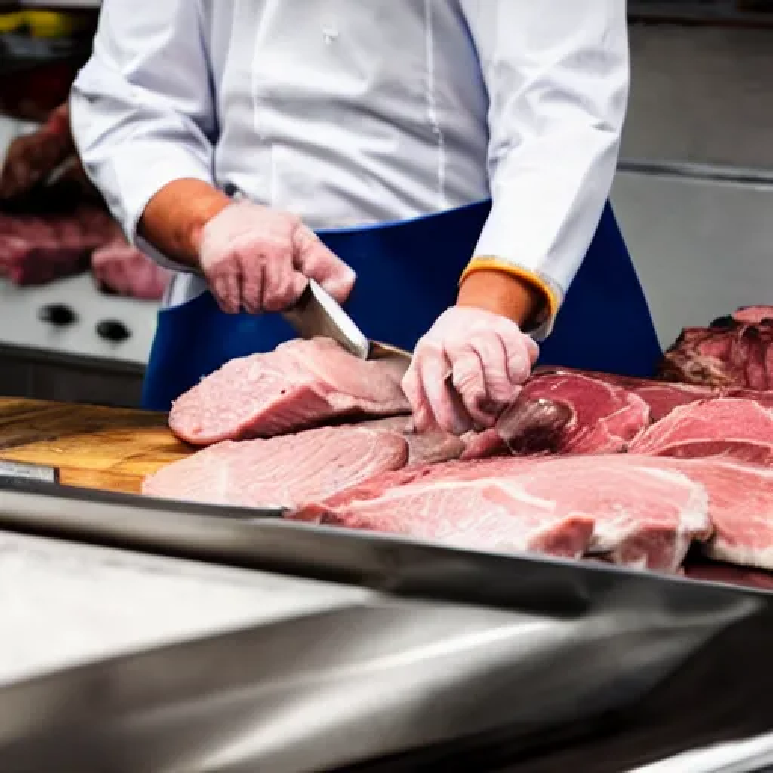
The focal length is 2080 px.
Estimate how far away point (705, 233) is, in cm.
309.2
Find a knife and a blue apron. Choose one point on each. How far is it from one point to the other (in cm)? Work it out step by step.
Knife: pixel (335, 325), depth ≈ 220.6 cm
Blue apron: pixel (415, 305), depth ≈ 236.7 cm
Difference across the image ≈ 9.1 cm
Depth difference = 236.7 − 220.6 = 16.1 cm
Distance = √(difference across the image² + depth difference²) = √(9.1² + 16.1²) = 18.5 cm
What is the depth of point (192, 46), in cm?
245.0
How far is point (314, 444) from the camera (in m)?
2.11
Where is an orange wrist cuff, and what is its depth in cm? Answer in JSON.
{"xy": [520, 275], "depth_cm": 213.8}
